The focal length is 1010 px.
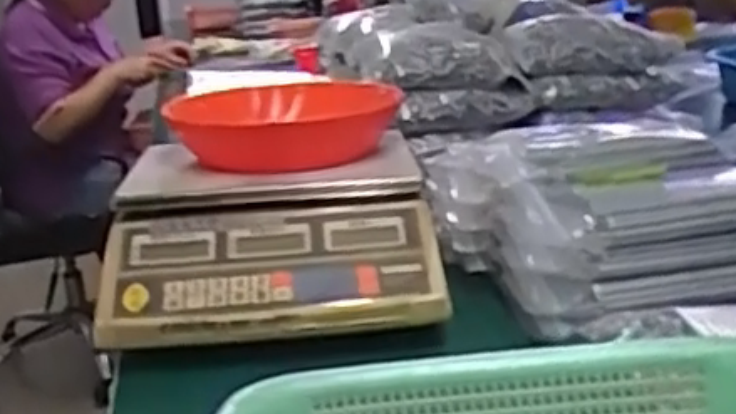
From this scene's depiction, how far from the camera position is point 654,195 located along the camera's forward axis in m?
0.749

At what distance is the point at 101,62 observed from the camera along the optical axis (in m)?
2.090

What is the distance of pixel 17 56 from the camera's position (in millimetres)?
2074

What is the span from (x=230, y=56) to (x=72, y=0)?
65.4 cm

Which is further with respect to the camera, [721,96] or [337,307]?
[721,96]

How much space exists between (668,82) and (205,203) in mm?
634

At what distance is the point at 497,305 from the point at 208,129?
279mm

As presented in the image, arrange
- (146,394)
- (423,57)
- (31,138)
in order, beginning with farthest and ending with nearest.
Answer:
(31,138)
(423,57)
(146,394)

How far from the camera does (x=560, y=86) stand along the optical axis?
1125 millimetres

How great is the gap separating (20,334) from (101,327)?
199.1cm

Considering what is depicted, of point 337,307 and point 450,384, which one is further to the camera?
point 337,307

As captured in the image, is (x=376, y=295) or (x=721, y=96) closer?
(x=376, y=295)

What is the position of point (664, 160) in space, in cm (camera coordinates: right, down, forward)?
(23.2, -3.7, 78.6)

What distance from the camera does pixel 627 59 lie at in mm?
1151

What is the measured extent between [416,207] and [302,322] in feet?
0.441

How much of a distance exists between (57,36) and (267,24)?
75.1cm

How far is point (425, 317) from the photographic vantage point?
73.7cm

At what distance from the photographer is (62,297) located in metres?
2.477

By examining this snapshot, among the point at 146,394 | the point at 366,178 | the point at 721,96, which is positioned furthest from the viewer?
the point at 721,96

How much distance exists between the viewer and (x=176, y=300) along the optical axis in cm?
73.2

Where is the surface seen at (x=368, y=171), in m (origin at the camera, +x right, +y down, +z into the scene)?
(0.000, -0.029, 0.836)

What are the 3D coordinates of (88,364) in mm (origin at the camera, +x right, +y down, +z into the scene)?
(-670, 377, 2431)

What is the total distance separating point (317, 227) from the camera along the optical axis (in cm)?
78.0
